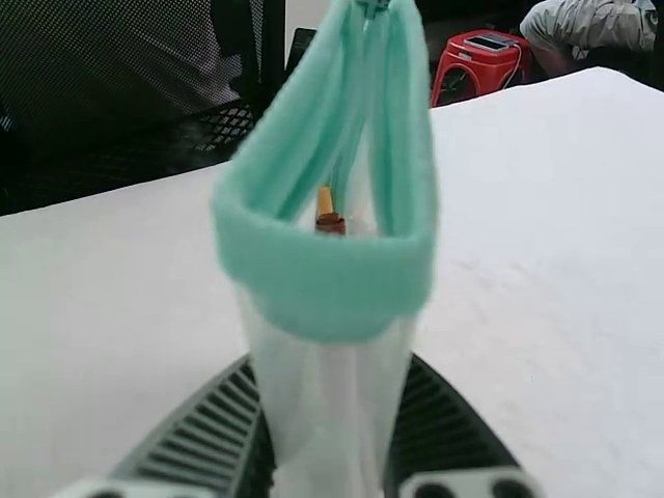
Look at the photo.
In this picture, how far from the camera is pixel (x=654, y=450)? 24.7 cm
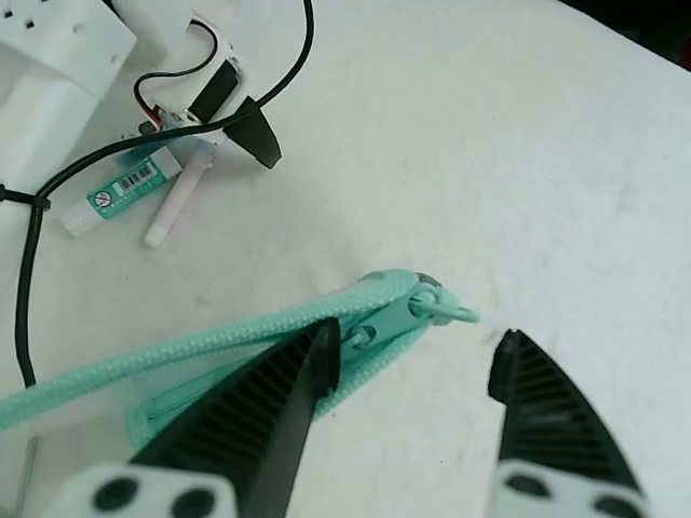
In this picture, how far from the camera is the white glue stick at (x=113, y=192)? 30.8 cm
